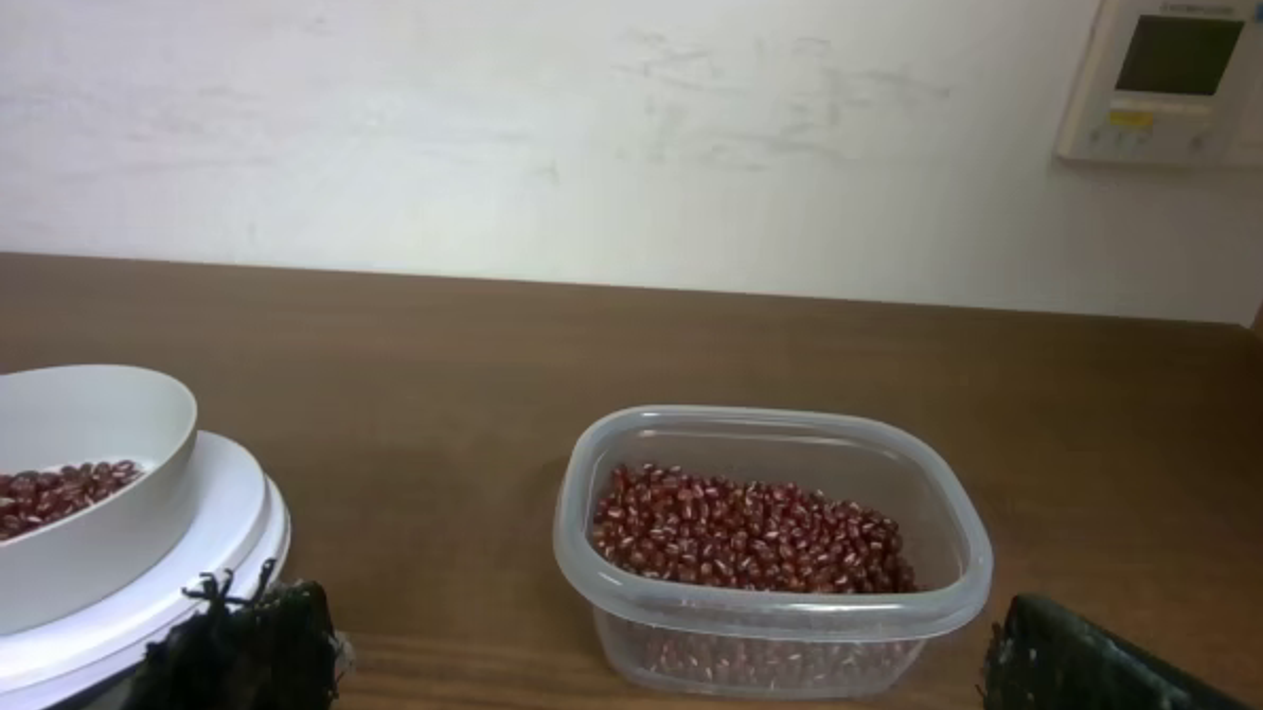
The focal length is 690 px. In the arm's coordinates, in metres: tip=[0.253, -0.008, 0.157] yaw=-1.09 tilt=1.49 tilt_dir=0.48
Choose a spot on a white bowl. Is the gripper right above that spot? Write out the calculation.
White bowl: pixel (96, 414)
Spot straight below the gripper: below the image
Error right in the image ~ -0.247 m
Error up in the image ~ 0.180 m
Image right, in the arm's axes = (cos(yaw), sin(yaw)) = (cos(-1.09), sin(-1.09)) = (0.462, -0.887)
Image up, in the arm's axes = (-sin(yaw), cos(yaw)) = (0.887, 0.462)
Move = error right * image right + error up * image up = -0.247 * (0.462, -0.887) + 0.180 * (0.887, 0.462) = (0.046, 0.302) m
Target = tip + move = (0.253, -0.008) + (0.046, 0.302) = (0.299, 0.294) m
Distance to move = sqrt(0.046**2 + 0.302**2) = 0.305 m
Lined up (within 0.02 m)? 0.305 >= 0.02, so no
